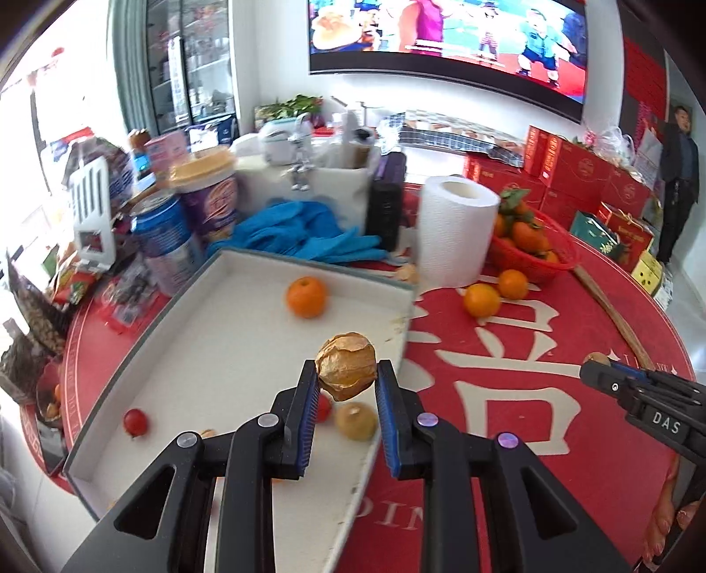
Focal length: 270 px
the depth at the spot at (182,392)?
Approx. 183 mm.
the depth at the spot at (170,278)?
Approx. 240 mm.
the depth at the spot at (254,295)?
Approx. 261 mm.
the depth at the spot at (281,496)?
Approx. 136 mm.
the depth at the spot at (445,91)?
Approx. 1264 mm.
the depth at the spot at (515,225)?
Approx. 259 mm.
